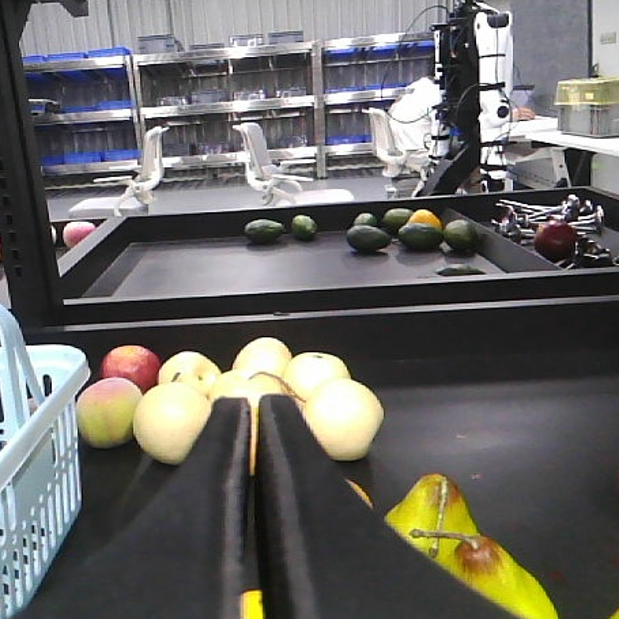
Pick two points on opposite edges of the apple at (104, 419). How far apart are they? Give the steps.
True span ≈ 7.5 cm
Endpoints: (97, 446), (115, 378)
Apparent span = √((115 - 97)² + (446 - 378)²) = 70 px
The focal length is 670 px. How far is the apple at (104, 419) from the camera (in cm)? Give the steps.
Depth = focal length · true span / apparent span = 670 · 7.5 / 70 = 71.8 cm
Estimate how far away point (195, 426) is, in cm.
66.8
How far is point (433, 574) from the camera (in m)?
0.07
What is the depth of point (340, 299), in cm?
99.5
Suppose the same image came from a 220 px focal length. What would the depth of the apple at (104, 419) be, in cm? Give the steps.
Depth = focal length · true span / apparent span = 220 · 7.5 / 70 = 23.6 cm
